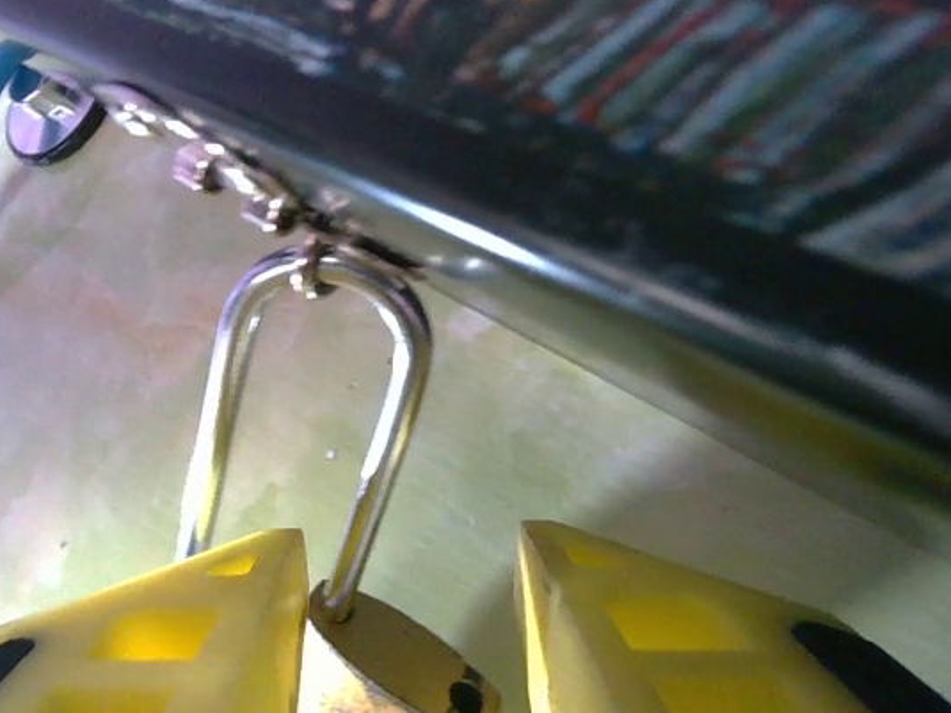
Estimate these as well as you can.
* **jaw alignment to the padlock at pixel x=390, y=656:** 0.3 centimetres left, 1.1 centimetres down
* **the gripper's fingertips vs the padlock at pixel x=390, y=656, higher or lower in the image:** higher
